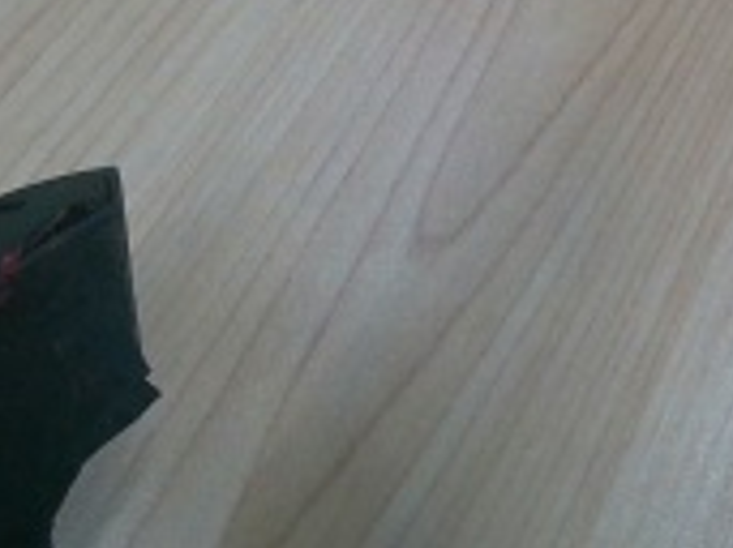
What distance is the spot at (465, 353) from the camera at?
12.1 centimetres.
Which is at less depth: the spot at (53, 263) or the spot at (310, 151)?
The spot at (53, 263).
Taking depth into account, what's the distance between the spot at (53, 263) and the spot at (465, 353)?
5.8 centimetres.
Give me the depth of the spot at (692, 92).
13.3 centimetres.
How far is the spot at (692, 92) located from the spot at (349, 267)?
5.7 centimetres.
